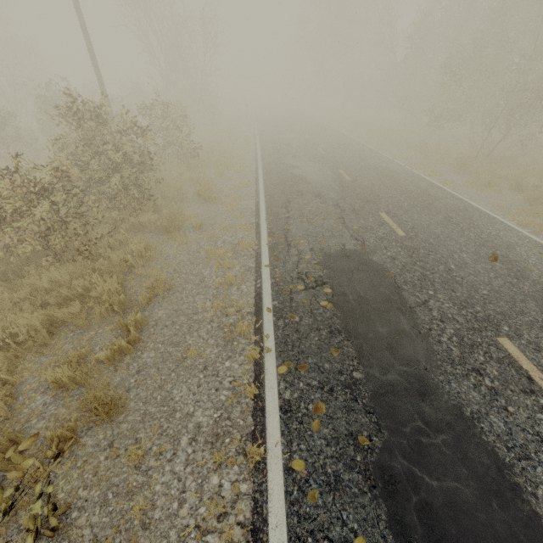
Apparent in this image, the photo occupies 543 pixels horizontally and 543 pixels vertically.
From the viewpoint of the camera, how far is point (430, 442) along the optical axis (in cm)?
306

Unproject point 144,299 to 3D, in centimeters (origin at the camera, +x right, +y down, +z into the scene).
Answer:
(-247, 55, 528)

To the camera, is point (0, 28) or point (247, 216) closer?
point (247, 216)

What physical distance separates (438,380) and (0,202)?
837cm

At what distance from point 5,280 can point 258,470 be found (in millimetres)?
7178

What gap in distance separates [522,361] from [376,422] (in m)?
2.50

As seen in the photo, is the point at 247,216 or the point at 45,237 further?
the point at 247,216

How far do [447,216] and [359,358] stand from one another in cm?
652

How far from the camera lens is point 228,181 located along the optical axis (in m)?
12.0

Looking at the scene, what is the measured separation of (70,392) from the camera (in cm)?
383

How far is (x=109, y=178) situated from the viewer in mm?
7957

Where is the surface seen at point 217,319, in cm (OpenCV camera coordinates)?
(-99, 88, 500)

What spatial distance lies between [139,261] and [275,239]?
3399 millimetres

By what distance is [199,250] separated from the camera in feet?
23.1

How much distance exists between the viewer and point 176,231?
25.8ft

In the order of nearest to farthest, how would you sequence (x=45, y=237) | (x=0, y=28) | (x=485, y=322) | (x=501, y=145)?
(x=485, y=322) → (x=45, y=237) → (x=501, y=145) → (x=0, y=28)

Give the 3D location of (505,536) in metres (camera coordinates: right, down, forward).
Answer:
(2.08, 2.36, 2.42)

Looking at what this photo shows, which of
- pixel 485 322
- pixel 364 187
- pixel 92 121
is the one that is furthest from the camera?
pixel 364 187

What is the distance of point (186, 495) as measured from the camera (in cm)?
287

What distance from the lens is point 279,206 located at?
29.6ft

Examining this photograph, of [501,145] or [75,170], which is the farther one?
[501,145]

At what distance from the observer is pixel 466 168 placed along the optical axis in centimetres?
1364
